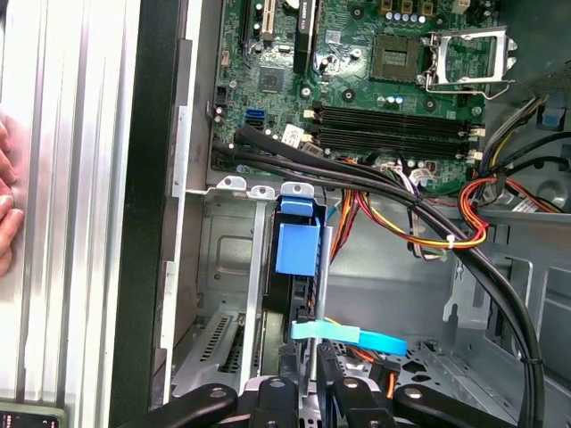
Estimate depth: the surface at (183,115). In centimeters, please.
17.1 centimeters
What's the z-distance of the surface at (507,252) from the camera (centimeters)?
27.3 centimeters
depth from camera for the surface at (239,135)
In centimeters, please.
27.6 centimeters
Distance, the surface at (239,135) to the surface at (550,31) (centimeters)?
24.4 centimeters
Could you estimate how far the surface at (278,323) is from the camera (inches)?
7.6 inches
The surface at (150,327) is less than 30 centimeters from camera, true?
Yep
